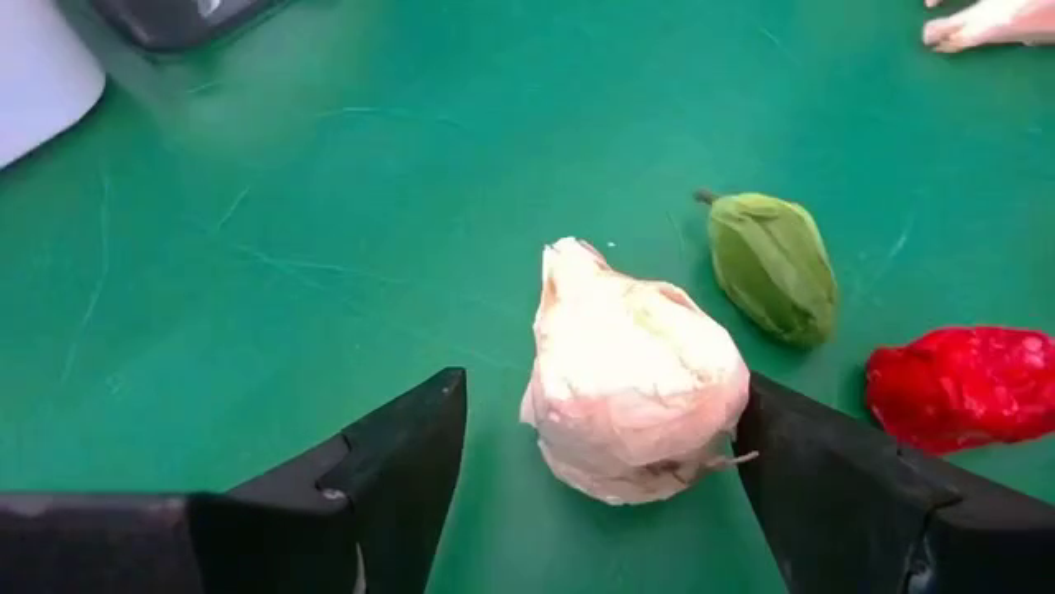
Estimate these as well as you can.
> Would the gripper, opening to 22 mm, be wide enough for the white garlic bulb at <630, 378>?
no
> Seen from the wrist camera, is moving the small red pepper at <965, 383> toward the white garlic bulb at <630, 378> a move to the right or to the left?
left
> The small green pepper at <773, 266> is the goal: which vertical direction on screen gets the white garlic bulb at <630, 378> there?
up
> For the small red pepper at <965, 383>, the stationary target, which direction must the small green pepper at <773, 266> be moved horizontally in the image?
right
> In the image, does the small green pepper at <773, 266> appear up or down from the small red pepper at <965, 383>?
up
